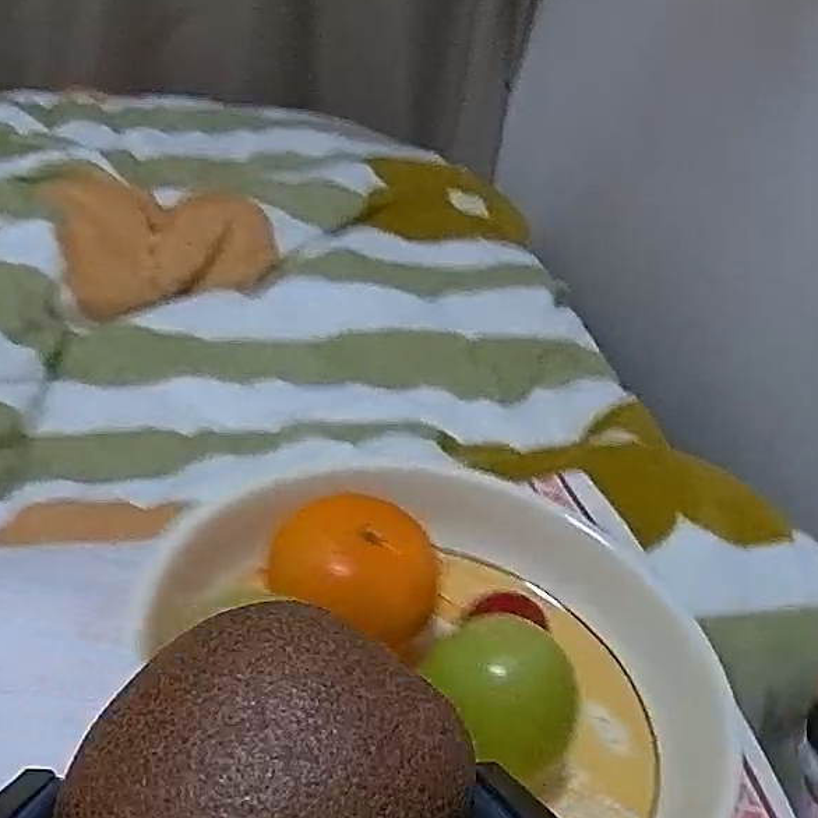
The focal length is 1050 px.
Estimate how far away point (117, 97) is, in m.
1.210
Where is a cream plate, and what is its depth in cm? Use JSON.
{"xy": [500, 533], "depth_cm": 39.0}
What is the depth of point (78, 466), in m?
0.700
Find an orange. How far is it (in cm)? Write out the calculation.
Location: (360, 559)
Edges: (281, 524), (435, 594)
Size in the image = √((435 − 281)² + (594 − 524)²) = 169 px
Real size ≈ 5.4 cm
Depth = focal length × real size ÷ size in the image = 1050 × 5.4 ÷ 169 = 33.6 cm
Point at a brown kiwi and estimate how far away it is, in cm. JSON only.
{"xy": [260, 799], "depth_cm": 12.4}
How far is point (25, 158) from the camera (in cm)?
98.6
